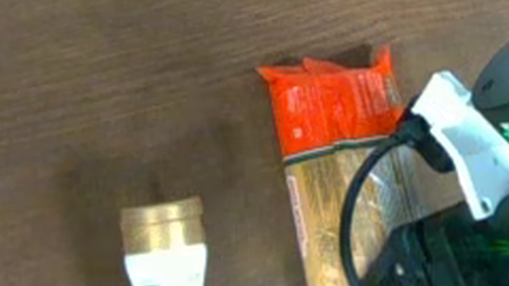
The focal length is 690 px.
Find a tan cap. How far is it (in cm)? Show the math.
Position in the image: (164, 227)
Edges: (124, 232), (199, 220)
Size in the image = sqrt((199 - 124)^2 + (232 - 220)^2) = 76 px
Real size ≈ 4.3 cm
Distance = focal length * real size / size in the image = 690 * 4.3 / 76 = 39.0 cm
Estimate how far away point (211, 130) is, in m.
0.464
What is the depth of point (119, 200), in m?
0.441
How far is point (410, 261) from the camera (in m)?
0.346
